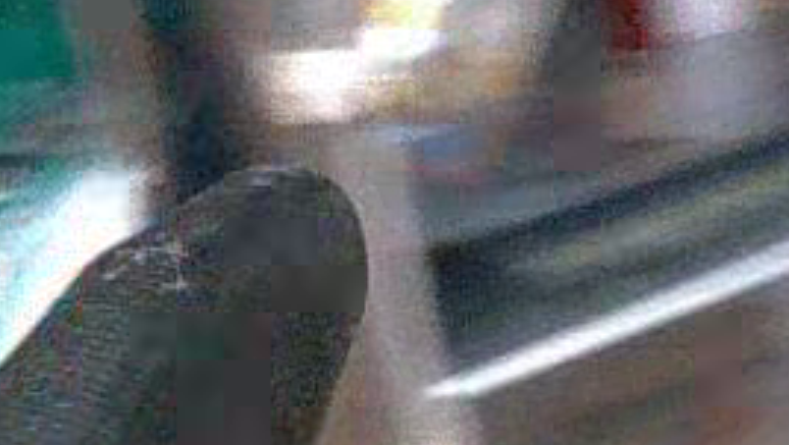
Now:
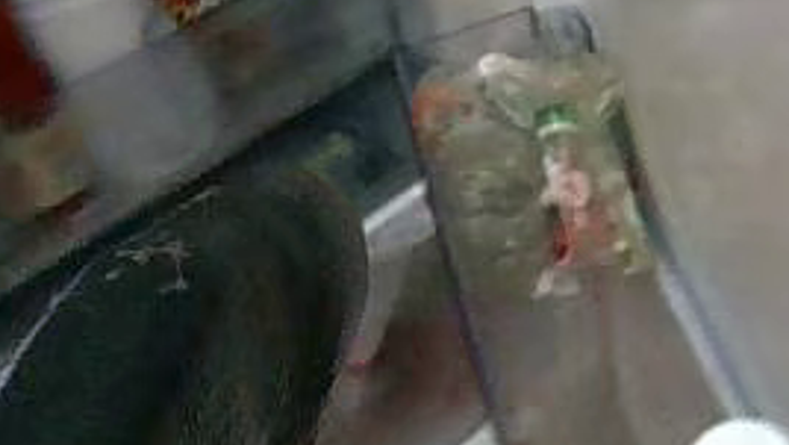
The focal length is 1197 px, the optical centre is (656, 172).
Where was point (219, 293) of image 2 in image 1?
on the gripper
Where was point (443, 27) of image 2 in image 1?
out of view
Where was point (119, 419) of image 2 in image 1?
on the gripper
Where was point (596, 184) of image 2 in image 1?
out of view
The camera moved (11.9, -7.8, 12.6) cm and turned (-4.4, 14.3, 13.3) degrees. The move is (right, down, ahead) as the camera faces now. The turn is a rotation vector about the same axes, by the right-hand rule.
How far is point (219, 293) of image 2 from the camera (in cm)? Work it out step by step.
Same point in image 1: it moves with the camera, so can't triangulate
Depth ≈ 7.2 cm
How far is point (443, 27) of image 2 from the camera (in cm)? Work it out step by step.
Same point in image 1: out of view, so can't triangulate
Depth ≈ 80.4 cm
